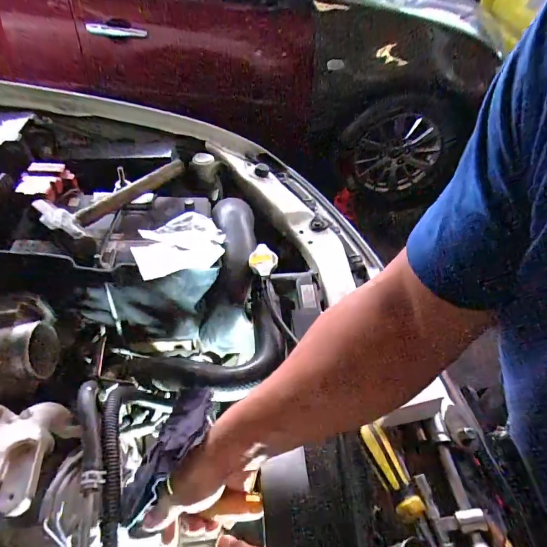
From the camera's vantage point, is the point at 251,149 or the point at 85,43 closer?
the point at 85,43

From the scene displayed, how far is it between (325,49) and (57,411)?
62.1 centimetres

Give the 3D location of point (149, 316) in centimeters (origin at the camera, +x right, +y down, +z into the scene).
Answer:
(-20.9, 7.3, 65.0)

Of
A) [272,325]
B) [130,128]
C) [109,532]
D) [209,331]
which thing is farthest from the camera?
[130,128]

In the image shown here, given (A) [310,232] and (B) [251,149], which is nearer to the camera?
(A) [310,232]

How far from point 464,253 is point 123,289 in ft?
1.549

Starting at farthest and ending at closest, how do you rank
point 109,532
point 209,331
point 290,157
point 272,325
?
point 290,157, point 209,331, point 272,325, point 109,532

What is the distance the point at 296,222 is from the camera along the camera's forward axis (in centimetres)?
73.0

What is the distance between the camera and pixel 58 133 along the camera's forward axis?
749 millimetres

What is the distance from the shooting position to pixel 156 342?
720 millimetres

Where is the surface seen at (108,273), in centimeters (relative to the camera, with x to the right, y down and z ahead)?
(-22.9, 0.0, 53.5)

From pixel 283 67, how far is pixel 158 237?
334mm

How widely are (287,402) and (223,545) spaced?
15.0 cm

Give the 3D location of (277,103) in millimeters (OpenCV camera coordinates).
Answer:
(8, -326, 737)

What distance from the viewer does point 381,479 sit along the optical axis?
0.400 meters

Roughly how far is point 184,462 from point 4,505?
0.509ft

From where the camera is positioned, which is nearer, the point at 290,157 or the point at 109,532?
the point at 109,532

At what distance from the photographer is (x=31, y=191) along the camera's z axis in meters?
0.616

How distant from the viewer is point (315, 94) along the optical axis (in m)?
0.718

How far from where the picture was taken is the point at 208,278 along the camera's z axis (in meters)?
0.582

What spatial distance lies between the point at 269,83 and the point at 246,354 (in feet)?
1.520

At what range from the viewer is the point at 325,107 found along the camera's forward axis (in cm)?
76.0

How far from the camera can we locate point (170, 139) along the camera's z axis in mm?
831
